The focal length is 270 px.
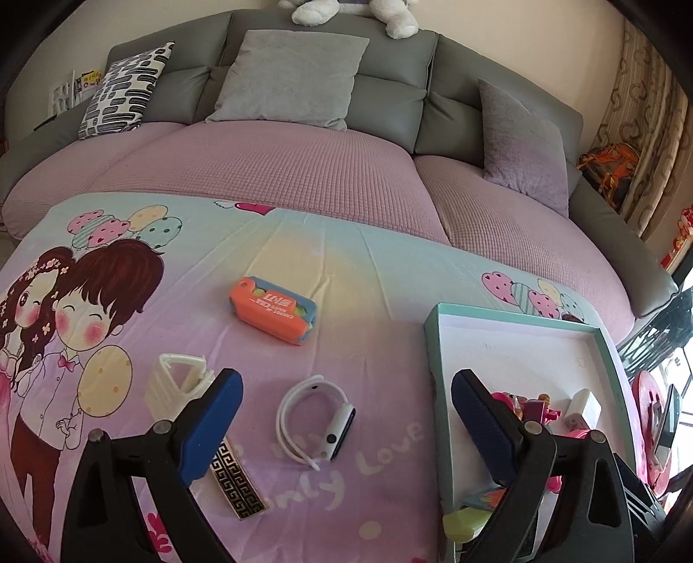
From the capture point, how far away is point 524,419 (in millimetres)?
155

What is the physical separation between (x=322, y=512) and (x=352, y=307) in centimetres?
16.8

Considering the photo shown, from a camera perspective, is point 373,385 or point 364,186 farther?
point 364,186

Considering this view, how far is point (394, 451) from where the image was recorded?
0.528 feet

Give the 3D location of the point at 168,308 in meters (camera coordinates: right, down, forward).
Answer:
(-0.151, 0.008, 0.191)

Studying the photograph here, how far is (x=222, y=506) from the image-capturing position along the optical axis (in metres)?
0.114

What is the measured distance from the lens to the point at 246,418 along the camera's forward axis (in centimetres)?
15.8

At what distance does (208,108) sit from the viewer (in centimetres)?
66.0

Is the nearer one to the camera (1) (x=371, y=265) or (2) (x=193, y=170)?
(1) (x=371, y=265)

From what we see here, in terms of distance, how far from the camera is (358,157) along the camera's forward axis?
19.51 inches

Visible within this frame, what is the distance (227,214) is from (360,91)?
669 millimetres

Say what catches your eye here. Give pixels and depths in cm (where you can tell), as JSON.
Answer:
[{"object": "white watch", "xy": [316, 418], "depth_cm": 16.9}, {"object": "black-and-gold patterned strip", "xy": [238, 486], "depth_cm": 12.0}, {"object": "teal-rimmed tray", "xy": [433, 346], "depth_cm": 20.1}, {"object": "orange case", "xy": [272, 310], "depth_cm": 19.5}, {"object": "cream clip", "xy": [178, 381]}, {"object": "cartoon-print sheet", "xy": [346, 260], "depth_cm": 27.2}]

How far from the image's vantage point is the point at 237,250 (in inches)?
9.85

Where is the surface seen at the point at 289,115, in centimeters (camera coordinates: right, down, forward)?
(-14.8, -48.1, 57.1)

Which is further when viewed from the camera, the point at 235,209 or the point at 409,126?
the point at 409,126

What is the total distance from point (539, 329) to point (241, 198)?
1.384ft

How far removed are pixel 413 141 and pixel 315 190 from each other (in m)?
0.581

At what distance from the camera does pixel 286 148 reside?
1.499ft
